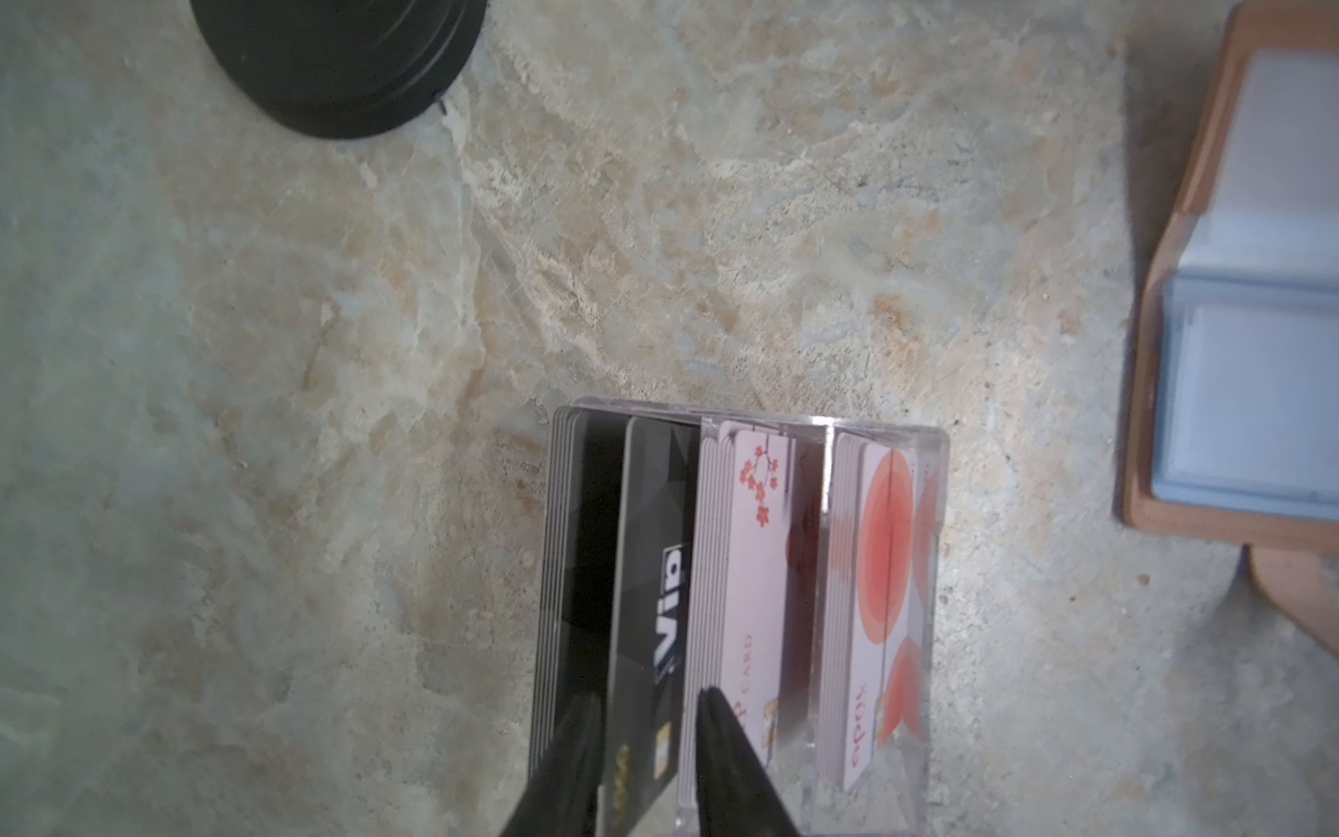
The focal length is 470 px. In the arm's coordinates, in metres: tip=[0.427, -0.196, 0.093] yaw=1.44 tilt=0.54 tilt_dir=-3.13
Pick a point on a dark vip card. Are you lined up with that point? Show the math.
Dark vip card: pixel (653, 566)
Where the gripper would land: (652, 686)
Offset right in the image: about 0.001 m
Offset up in the image: about 0.024 m
Image right, in the arm's axes = (cos(yaw), sin(yaw)) = (cos(1.44), sin(1.44)) = (0.130, 0.991)
Image up, in the arm's axes = (-sin(yaw), cos(yaw)) = (-0.991, 0.130)
Move = offset right * image right + offset up * image up = 0.001 * (0.130, 0.991) + 0.024 * (-0.991, 0.130) = (-0.024, 0.004) m
New position = tip + move = (0.427, -0.196) + (-0.024, 0.004) = (0.403, -0.192) m
Distance to move = sqrt((-0.024)^2 + 0.004^2) = 0.024 m
Lined up (within 0.02 m)? 0.024 >= 0.02, so no
